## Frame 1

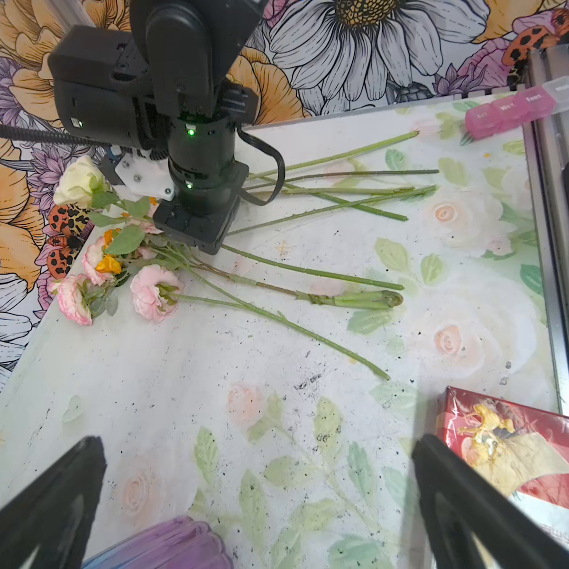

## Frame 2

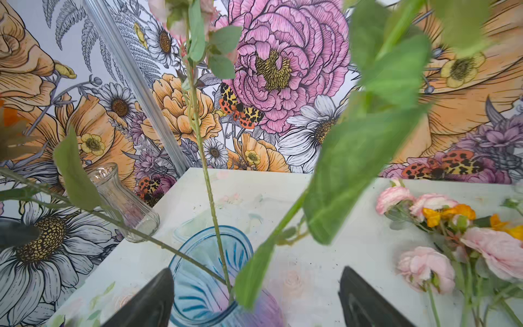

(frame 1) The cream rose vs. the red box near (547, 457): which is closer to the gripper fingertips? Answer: The red box.
